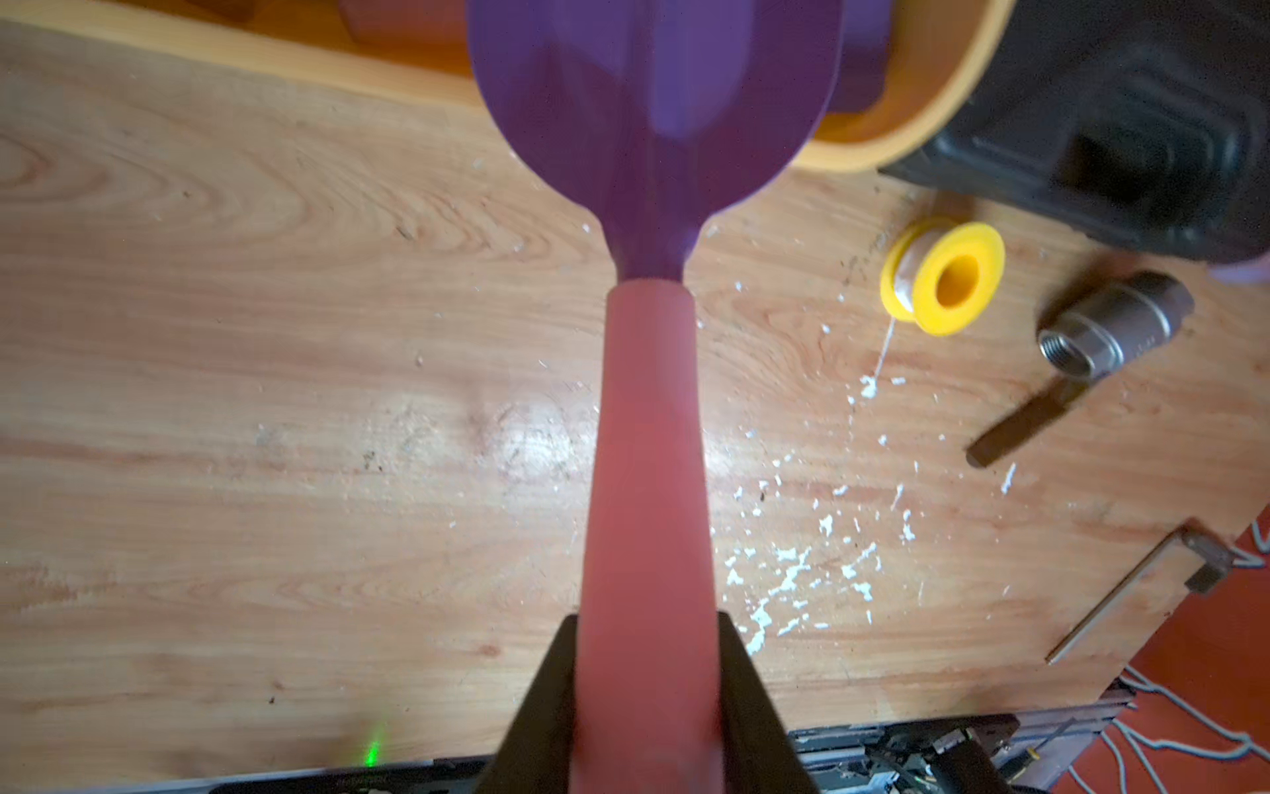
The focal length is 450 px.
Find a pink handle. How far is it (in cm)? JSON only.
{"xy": [645, 679], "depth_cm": 6.8}
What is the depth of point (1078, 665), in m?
0.53
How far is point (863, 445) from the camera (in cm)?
31.2
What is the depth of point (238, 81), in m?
0.17
